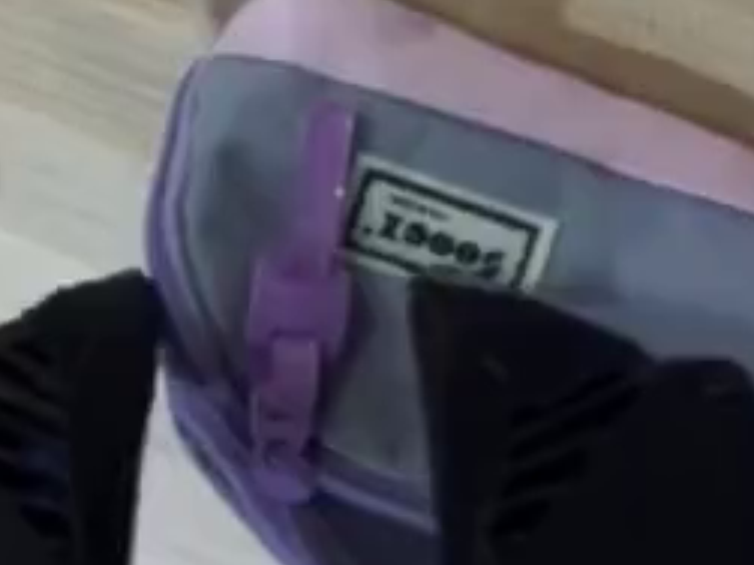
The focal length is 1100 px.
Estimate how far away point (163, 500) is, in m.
0.367
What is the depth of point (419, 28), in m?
0.220
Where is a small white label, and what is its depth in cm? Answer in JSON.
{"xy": [431, 226], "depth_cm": 21.1}
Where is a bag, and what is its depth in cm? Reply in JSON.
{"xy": [386, 154], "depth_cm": 21.2}
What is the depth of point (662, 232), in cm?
21.0
